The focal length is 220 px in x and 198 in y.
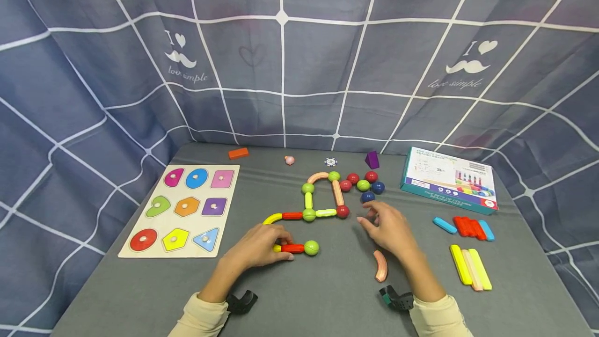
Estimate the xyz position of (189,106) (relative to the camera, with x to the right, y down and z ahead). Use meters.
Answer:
(-0.312, -0.190, 0.599)

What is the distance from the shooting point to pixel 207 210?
562 millimetres

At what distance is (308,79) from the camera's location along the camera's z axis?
48.9 centimetres

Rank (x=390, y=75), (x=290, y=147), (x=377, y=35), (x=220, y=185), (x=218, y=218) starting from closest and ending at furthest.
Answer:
(x=377, y=35) → (x=390, y=75) → (x=218, y=218) → (x=220, y=185) → (x=290, y=147)

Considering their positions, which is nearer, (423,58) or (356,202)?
(423,58)

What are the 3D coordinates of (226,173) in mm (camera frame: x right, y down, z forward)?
(-224, 18, 643)

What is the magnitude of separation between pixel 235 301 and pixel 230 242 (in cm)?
14.7

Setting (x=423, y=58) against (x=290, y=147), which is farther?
(x=290, y=147)

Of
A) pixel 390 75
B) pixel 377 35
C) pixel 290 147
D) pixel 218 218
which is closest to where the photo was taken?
pixel 377 35

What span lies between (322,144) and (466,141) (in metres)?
0.413

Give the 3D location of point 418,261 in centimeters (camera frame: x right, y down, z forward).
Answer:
(20.8, 18.4, 38.4)

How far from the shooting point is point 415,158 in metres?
0.645

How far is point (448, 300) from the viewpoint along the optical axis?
0.356 m

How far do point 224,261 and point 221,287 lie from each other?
1.79 inches

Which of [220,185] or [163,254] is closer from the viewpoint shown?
[163,254]

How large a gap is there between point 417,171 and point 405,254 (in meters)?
0.305

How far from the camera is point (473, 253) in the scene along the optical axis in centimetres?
47.9

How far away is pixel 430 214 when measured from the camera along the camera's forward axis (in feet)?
1.806

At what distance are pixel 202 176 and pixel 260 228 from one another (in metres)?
0.295

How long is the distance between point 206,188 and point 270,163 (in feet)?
0.658

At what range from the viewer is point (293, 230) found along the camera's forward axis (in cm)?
53.1

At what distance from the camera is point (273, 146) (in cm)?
72.2

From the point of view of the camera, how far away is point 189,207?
568 mm
